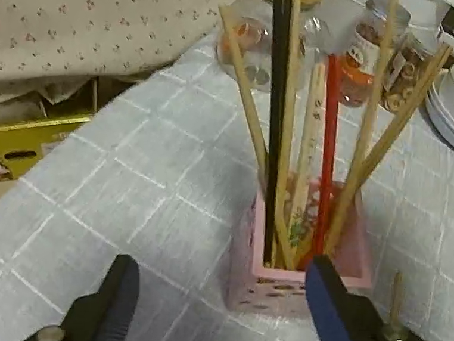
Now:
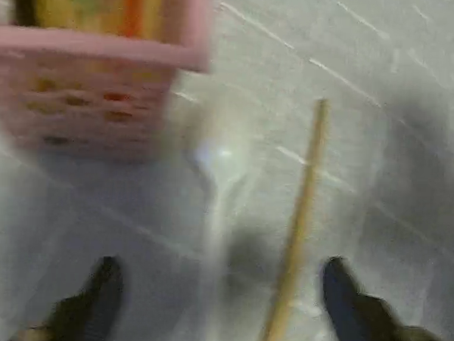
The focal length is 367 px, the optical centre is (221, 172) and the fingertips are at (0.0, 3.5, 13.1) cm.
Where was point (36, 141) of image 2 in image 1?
[248, 307]
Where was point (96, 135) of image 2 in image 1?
[287, 305]
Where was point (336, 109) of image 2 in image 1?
[405, 276]
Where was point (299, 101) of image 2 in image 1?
[385, 273]
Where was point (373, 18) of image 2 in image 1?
[426, 202]
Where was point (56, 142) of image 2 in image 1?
[260, 308]
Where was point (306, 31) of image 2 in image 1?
[386, 224]
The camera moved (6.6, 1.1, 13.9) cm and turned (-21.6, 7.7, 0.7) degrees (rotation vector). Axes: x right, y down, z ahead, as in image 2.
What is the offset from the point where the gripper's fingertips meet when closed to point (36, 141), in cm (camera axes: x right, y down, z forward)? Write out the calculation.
Same point in image 1: (248, 307)
Lens distortion: too large to triangulate
Estimated depth ≈ 14.8 cm
Right of the camera ≈ -8.2 cm
Down from the camera ≈ -1.4 cm
Offset = (right, down, depth) − fingertips = (-8.2, -1.4, 14.8) − (0.0, 3.5, 13.1) = (-8.2, -4.9, 1.7) cm
Between the fingers? no
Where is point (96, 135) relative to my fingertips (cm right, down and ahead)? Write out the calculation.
Same point in image 1: (287, 305)
Lens distortion: too large to triangulate
Estimated depth ≈ 13.9 cm
Right of the camera ≈ -4.9 cm
Down from the camera ≈ -1.5 cm
Offset = (right, down, depth) − fingertips = (-4.9, -1.5, 13.9) − (0.0, 3.5, 13.1) = (-4.9, -5.0, 0.8) cm
Between the fingers? no
